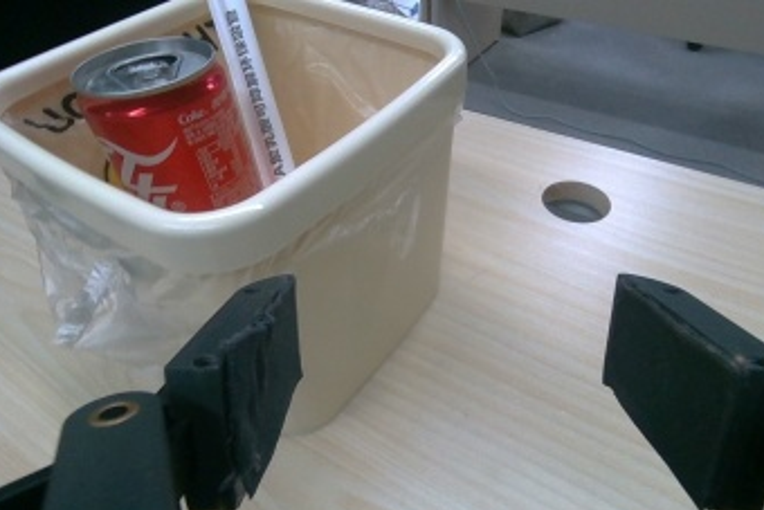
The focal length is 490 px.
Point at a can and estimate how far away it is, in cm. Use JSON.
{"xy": [174, 135], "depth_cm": 18.5}
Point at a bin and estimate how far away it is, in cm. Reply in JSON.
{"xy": [383, 270], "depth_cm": 21.6}
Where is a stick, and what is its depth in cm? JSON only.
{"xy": [252, 90], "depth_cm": 24.7}
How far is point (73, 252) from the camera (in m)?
0.188
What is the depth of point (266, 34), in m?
0.271
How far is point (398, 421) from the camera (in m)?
0.249
